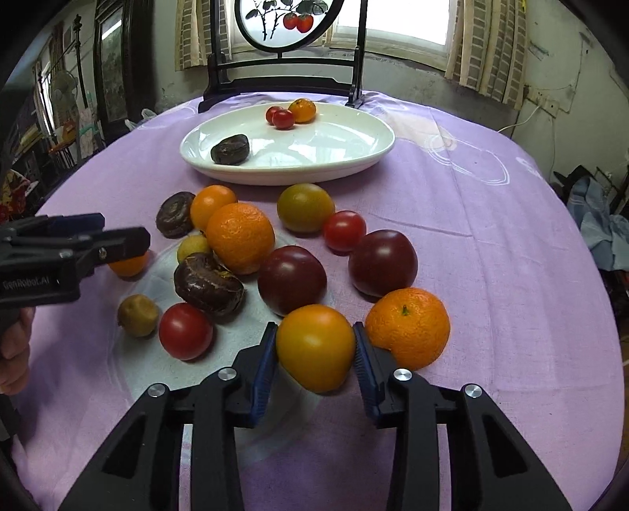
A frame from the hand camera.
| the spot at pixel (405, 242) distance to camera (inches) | 5.1 |
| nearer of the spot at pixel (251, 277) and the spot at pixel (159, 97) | spot at pixel (251, 277) |
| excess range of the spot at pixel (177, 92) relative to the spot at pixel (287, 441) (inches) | 36.3 |
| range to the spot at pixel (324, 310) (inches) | 4.3 |
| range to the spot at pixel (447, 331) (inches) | 4.0 |
